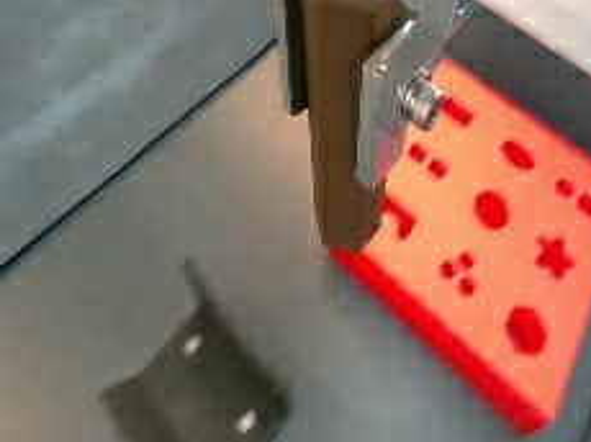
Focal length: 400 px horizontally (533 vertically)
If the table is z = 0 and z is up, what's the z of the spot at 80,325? 0 millimetres.
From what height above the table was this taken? 386 millimetres.
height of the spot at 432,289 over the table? 49 millimetres.
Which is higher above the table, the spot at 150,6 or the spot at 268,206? The spot at 150,6.
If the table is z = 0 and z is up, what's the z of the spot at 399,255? 49 millimetres.
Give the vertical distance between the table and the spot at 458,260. 49 millimetres.
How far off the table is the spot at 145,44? 57 millimetres.
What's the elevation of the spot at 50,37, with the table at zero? 91 millimetres.
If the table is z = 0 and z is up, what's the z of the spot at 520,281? 49 millimetres.
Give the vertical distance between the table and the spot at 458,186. 49 millimetres.
